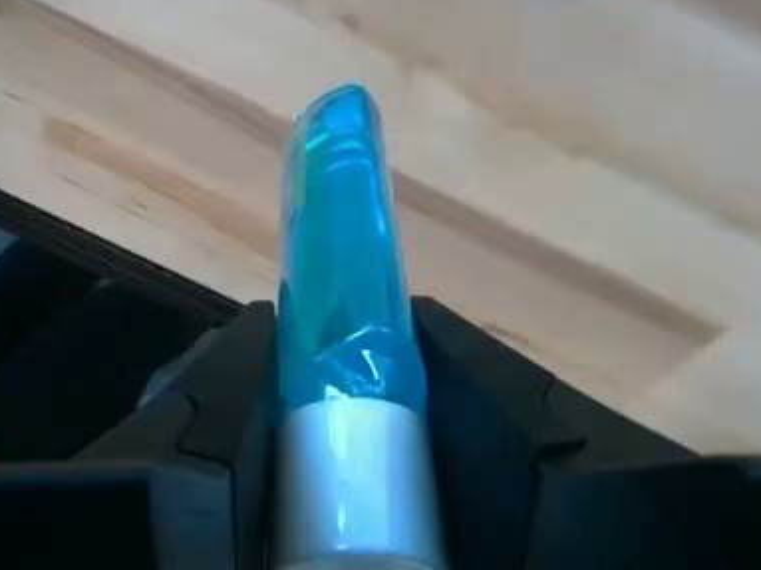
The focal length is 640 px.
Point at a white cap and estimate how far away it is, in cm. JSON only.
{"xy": [356, 517], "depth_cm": 6.9}
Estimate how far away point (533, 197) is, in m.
0.225
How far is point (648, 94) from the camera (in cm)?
19.6
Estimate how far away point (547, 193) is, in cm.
22.4
